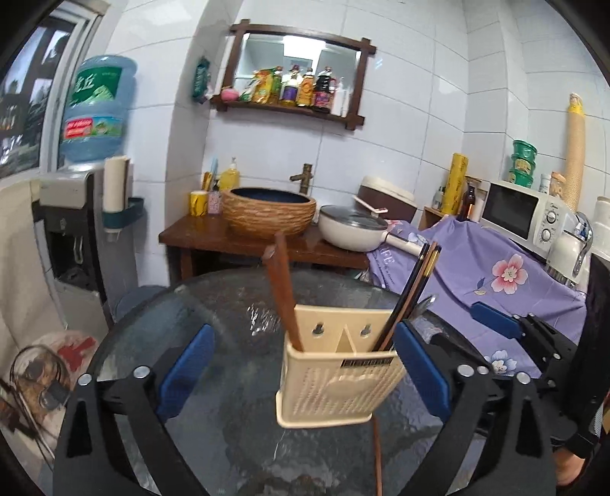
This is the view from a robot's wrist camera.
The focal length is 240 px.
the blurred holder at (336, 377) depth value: 20.1 centimeters.
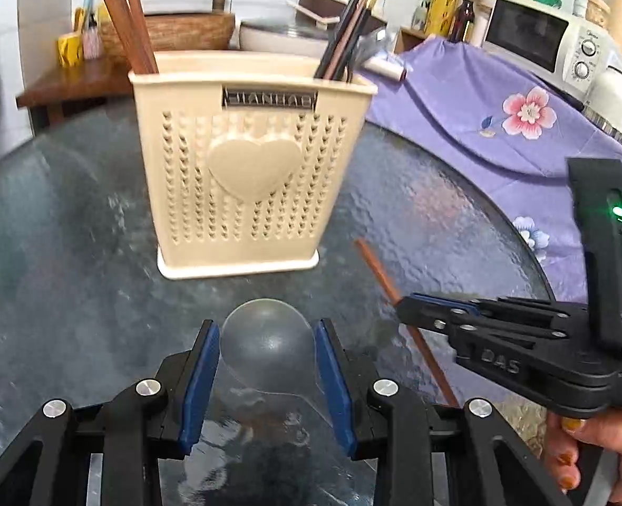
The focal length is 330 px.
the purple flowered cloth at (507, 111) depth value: 69.9 centimeters.
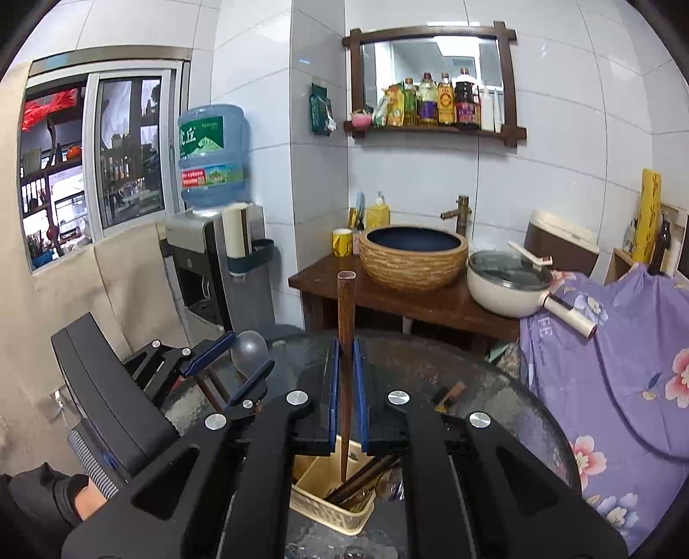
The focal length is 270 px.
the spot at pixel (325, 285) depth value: 91.5 centimeters.
